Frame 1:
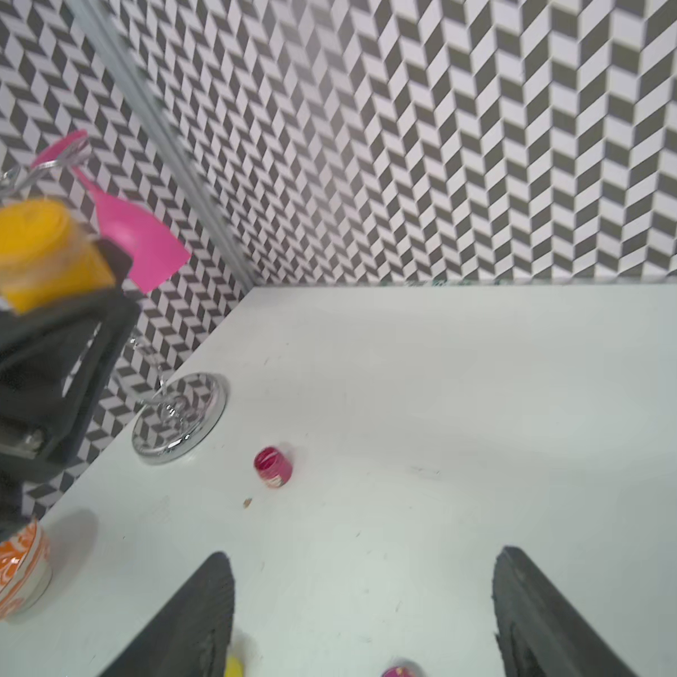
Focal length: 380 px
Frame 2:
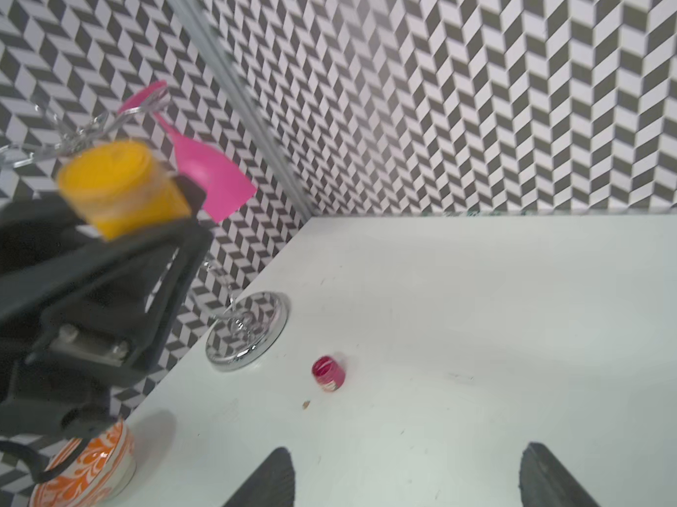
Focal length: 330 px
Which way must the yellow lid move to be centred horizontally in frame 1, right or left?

right

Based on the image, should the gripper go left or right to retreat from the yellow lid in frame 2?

right

